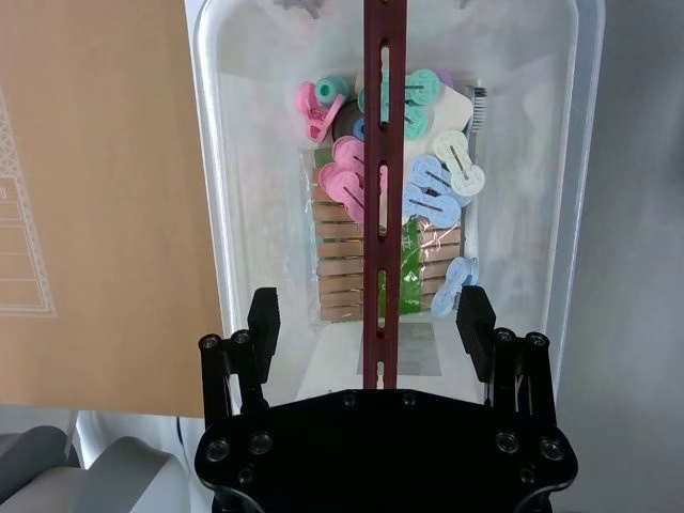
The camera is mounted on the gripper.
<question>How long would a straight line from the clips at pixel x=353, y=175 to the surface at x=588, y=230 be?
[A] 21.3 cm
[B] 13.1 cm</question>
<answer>A</answer>
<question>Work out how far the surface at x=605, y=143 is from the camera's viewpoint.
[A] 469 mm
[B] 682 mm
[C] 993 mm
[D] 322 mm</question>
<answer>D</answer>
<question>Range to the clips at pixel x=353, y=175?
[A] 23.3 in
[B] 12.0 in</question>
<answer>B</answer>
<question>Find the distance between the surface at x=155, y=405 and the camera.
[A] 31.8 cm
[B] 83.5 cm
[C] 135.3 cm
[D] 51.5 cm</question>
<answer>D</answer>
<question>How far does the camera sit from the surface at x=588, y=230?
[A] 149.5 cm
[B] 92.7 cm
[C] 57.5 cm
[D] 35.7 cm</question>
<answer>D</answer>
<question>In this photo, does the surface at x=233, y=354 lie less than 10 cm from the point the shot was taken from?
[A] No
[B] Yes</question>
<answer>A</answer>
